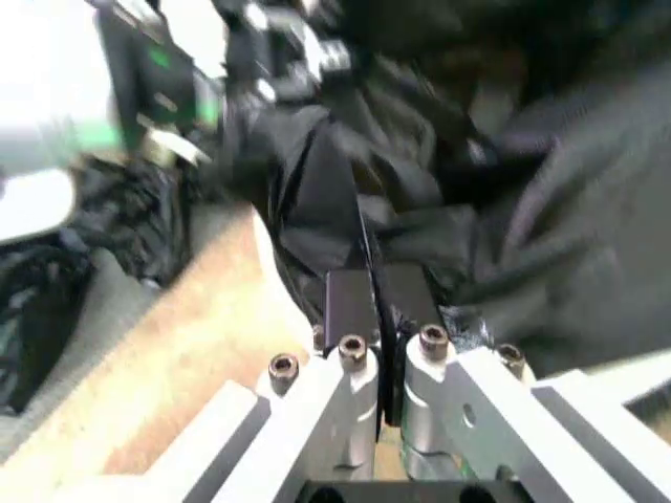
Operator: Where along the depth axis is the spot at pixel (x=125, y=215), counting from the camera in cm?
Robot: 74.6 cm
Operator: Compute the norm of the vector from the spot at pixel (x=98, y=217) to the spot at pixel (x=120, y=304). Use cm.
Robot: 15.5 cm
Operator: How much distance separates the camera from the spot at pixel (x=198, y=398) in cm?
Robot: 61.4 cm
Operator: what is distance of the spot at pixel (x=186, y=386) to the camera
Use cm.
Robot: 63.4 cm
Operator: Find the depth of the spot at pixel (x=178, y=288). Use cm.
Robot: 75.9 cm
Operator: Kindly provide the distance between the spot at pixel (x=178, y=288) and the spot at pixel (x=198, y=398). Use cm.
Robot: 22.4 cm
